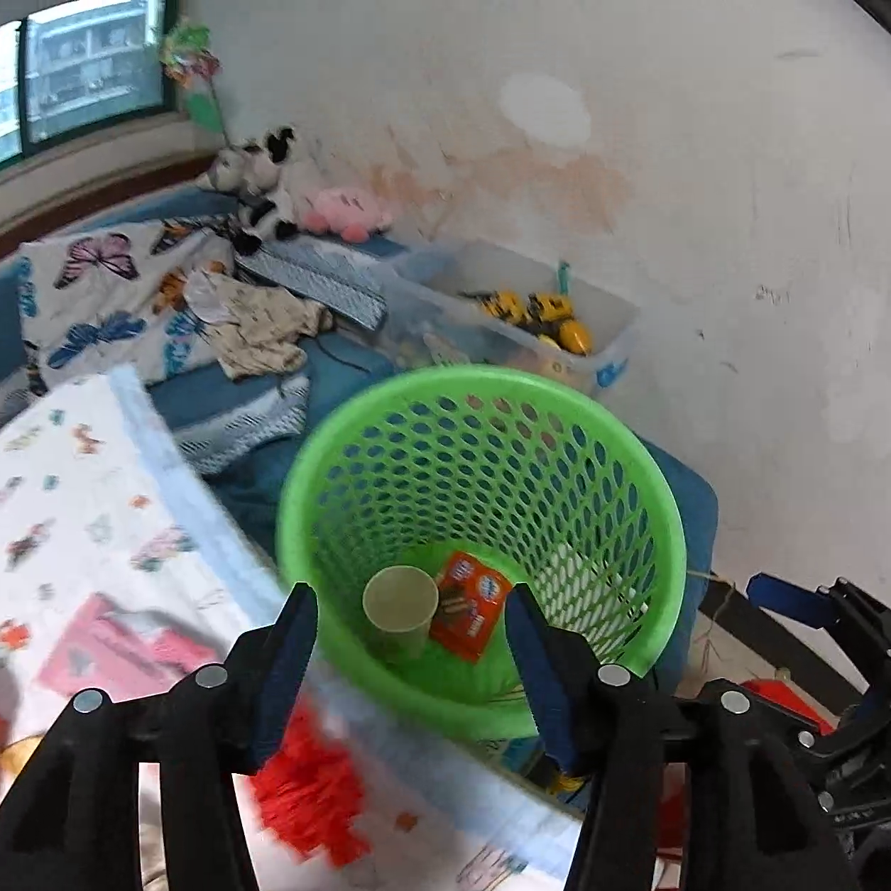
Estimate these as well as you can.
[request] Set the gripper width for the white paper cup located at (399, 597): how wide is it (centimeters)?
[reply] 6 cm
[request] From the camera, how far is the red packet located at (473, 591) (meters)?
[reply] 0.48 m
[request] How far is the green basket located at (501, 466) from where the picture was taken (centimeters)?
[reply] 41 cm
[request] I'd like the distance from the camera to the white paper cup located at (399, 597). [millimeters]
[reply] 404 mm
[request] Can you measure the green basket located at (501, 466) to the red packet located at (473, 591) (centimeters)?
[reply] 15 cm
